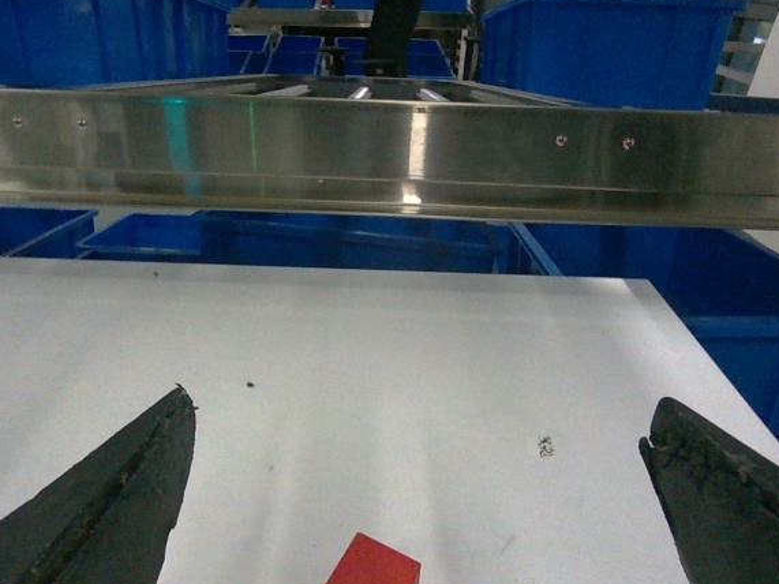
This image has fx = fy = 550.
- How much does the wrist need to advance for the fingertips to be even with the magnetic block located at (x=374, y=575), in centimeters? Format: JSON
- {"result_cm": 7.5}
